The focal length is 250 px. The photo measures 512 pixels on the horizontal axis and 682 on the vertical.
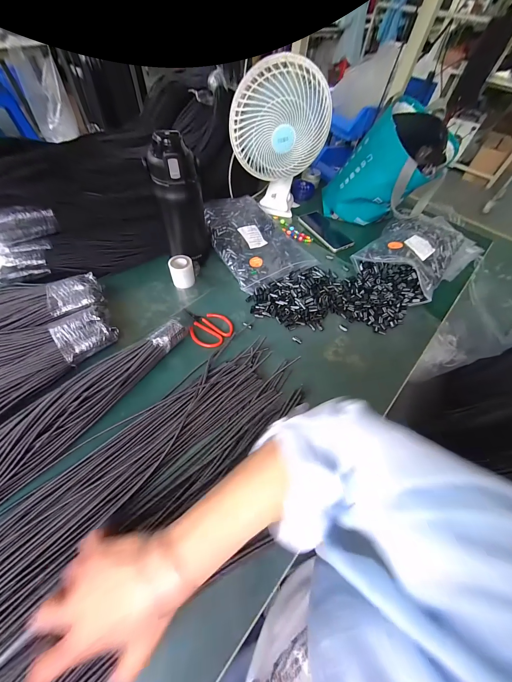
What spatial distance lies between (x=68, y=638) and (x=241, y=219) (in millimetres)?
701

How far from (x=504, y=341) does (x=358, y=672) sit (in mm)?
902

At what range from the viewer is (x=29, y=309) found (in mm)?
431

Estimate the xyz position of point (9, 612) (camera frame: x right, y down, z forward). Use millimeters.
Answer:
(-258, 284, 259)

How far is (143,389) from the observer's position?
0.403 m

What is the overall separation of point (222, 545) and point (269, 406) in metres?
0.197

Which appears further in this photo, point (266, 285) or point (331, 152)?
point (331, 152)

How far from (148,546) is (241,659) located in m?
0.185

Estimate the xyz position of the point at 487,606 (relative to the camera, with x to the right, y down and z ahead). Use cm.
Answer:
(12.0, 13.9, 12.9)

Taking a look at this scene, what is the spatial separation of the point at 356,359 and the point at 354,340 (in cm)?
4.1

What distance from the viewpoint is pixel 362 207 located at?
0.673 m

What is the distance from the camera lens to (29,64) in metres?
1.661

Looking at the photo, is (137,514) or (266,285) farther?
(266,285)

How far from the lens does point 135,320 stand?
0.488 m

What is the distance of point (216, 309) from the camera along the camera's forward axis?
0.515 meters

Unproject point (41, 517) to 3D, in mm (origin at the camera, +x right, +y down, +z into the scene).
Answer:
(-262, 216, 303)

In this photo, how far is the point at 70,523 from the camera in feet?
0.980

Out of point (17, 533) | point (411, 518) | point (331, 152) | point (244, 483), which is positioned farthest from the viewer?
point (331, 152)

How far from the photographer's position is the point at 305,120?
19.63 inches

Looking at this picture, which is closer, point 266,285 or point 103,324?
point 103,324

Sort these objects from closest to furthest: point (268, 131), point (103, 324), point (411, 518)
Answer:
point (411, 518), point (103, 324), point (268, 131)

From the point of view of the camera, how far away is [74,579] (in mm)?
243

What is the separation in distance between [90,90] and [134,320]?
1835mm
